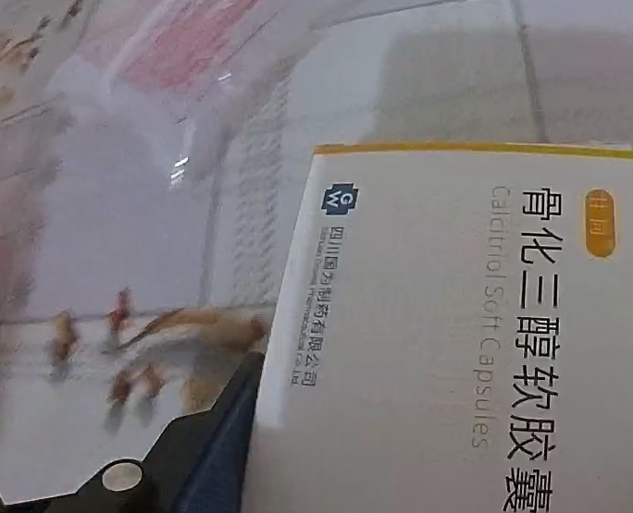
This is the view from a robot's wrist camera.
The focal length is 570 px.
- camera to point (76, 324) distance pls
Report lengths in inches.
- 7.4 in
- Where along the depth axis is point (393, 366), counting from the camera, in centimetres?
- 10.3 cm
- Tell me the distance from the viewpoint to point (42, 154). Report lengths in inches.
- 9.1 in
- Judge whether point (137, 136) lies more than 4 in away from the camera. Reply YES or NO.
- YES
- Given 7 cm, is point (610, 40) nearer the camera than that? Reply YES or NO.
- NO
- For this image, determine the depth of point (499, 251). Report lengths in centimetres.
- 10.7 cm
